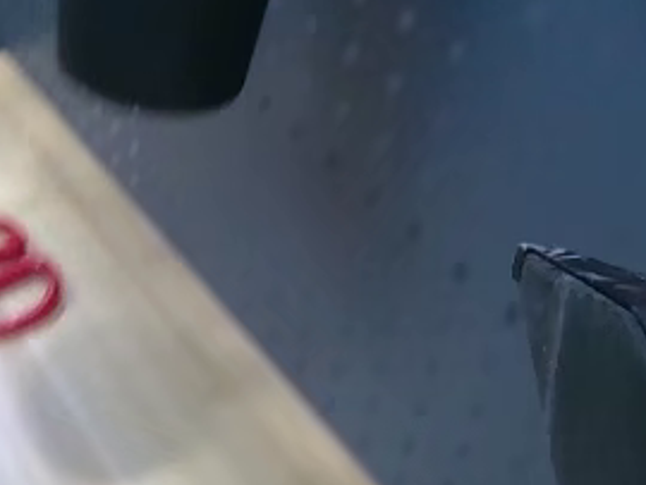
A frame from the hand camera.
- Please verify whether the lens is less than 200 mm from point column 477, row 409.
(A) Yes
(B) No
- B
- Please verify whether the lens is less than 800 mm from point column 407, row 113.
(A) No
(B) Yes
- B
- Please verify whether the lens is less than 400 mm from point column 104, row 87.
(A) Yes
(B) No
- A
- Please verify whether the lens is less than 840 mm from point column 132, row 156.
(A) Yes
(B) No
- A
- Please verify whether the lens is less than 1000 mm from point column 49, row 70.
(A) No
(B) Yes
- B
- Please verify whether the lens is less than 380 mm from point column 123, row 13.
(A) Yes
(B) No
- A
